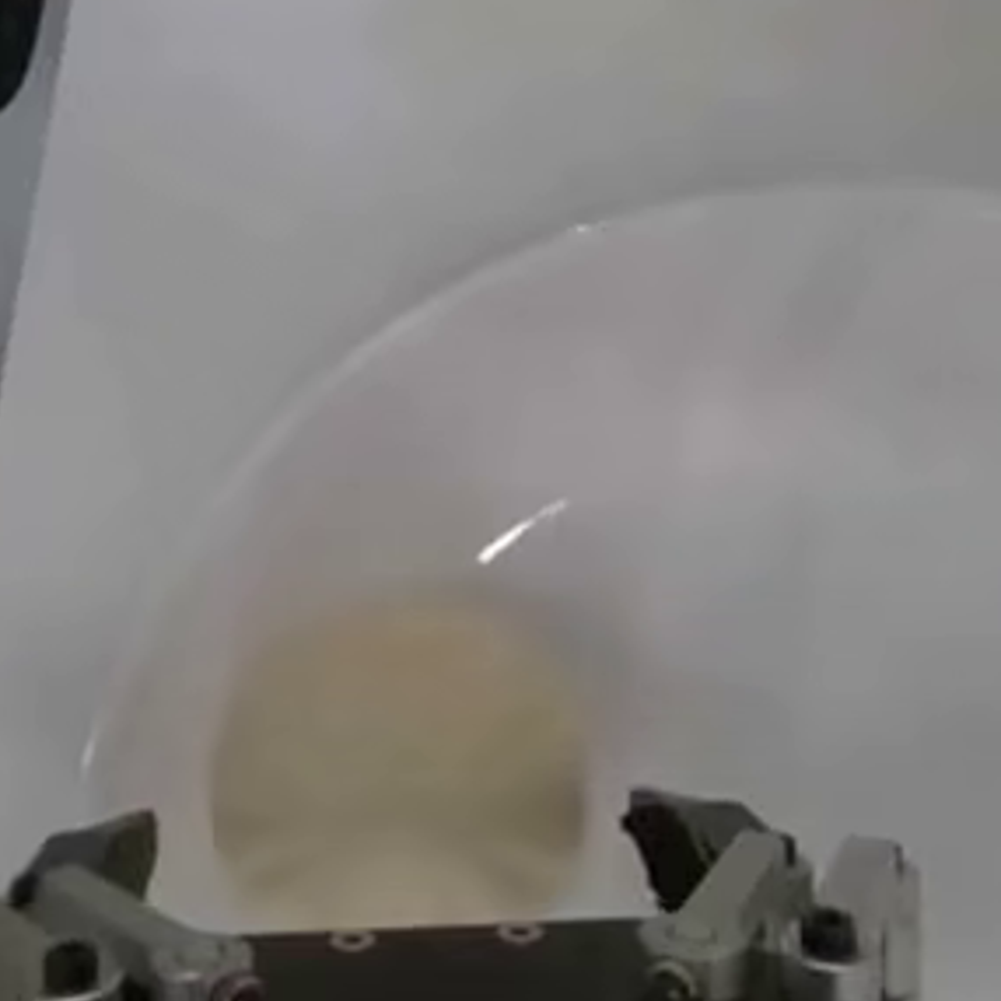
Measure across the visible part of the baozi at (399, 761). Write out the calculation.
True size ≈ 8.1 cm
Edges: (215, 761), (586, 761)
Size in pixels = 586 - 215 = 371 px
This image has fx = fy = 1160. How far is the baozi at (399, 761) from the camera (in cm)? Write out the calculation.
Distance = focal length · true size / size in pixels = 1160 · 8.1 / 371 = 25.3 cm
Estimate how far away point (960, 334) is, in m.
0.242
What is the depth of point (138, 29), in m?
0.274
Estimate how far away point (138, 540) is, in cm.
27.2
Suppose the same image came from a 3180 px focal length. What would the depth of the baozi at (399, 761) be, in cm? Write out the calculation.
Distance = focal length · true size / size in pixels = 3180 · 8.1 / 371 = 69.4 cm
